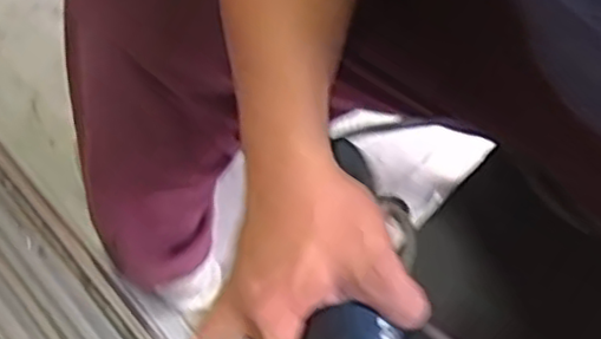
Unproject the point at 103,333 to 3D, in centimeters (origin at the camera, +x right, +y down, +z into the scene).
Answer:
(-24.3, 20.3, 90.4)

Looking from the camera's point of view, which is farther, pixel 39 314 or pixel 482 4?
pixel 39 314

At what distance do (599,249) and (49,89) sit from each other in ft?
2.726

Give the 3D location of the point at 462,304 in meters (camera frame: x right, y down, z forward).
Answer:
(0.102, 0.087, 0.513)

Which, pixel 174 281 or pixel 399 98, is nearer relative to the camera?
pixel 399 98

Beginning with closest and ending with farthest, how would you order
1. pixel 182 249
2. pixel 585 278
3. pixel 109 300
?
pixel 585 278
pixel 182 249
pixel 109 300

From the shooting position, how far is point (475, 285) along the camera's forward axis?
515 mm

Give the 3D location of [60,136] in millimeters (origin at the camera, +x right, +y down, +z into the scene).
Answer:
(-354, -48, 1068)

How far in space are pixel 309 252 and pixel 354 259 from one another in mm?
24

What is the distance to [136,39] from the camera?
0.497m

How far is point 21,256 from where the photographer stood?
91.5 cm

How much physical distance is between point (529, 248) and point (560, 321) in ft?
0.156

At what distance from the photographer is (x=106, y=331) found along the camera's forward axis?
0.908 meters

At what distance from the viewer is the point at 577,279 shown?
19.65 inches

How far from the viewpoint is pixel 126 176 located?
0.663 meters

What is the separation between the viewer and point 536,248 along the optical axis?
20.13 inches

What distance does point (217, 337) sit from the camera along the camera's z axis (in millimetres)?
452

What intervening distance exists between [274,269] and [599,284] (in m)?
0.206

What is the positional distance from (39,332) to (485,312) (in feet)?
1.876

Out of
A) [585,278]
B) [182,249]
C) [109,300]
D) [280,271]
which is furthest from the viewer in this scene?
[109,300]

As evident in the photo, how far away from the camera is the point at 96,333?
35.44 inches

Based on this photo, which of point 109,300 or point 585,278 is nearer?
point 585,278

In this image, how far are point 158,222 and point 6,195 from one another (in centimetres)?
32.1
